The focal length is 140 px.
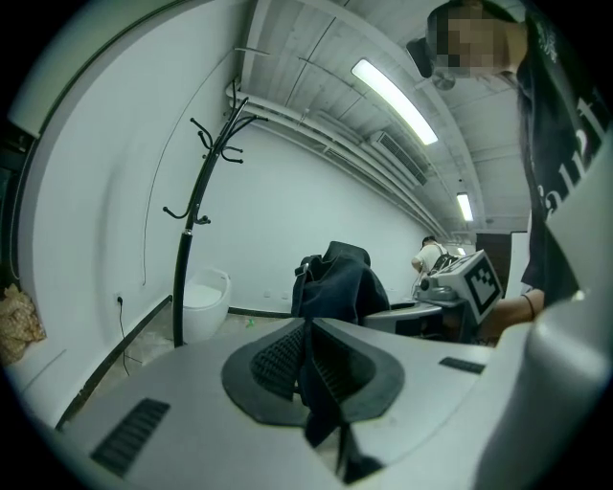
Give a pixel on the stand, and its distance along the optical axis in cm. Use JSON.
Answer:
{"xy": [180, 268], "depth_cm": 51.7}

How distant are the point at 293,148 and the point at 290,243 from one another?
1.401 m

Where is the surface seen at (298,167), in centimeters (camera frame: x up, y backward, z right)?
(113.1, -194.4, -13.9)

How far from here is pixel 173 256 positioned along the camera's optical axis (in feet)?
4.418

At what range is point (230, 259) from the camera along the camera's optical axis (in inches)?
66.73

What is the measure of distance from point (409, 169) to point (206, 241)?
3127 millimetres

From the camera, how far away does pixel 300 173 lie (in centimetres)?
196.1

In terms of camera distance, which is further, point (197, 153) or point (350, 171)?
point (350, 171)

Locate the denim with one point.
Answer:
(336,283)

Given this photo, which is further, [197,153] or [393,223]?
[393,223]

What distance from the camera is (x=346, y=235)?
2327mm

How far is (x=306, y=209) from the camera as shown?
203.2 centimetres

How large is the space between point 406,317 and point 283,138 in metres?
2.403

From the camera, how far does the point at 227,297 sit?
4.239ft

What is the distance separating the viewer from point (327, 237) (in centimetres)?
219.4

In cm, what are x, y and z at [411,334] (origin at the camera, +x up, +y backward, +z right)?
(-10.3, -12.9, 11.8)

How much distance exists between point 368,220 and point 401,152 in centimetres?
125.5

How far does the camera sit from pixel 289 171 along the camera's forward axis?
190.2 centimetres

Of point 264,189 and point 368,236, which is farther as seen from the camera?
point 368,236
